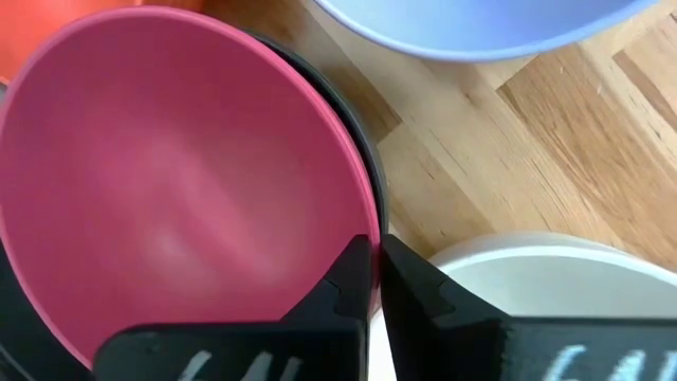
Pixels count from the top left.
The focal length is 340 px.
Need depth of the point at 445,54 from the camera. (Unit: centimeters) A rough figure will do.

around 10 centimeters

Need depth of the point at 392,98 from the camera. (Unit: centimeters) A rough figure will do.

around 19 centimeters

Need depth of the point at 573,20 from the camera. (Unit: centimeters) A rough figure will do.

around 10 centimeters

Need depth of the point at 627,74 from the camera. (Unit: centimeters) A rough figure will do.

around 15 centimeters

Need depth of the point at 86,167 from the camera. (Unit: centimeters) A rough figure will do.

around 14 centimeters

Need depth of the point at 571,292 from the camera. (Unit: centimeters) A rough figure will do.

around 16 centimeters

